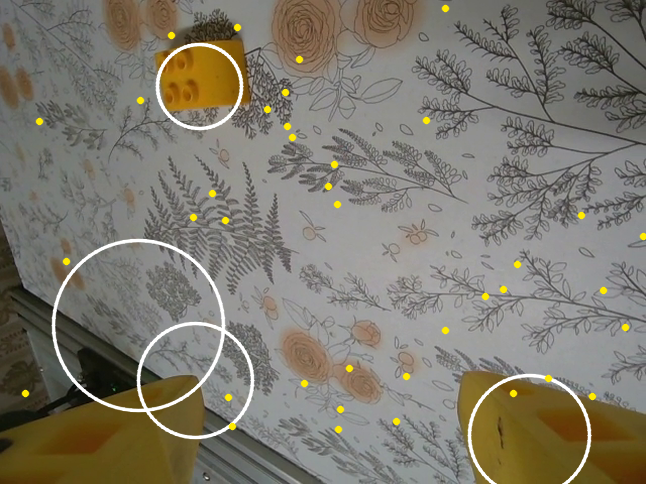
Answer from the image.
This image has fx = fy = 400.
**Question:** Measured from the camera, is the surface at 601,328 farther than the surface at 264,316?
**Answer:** No

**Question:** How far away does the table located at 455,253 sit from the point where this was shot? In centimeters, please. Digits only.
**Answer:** 18.0

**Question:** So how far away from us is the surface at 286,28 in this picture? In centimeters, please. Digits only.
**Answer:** 19.0

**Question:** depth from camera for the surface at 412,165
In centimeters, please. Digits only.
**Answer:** 17.8

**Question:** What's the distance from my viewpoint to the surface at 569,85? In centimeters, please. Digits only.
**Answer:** 13.6

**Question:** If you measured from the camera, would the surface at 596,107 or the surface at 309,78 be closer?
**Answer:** surface at 596,107

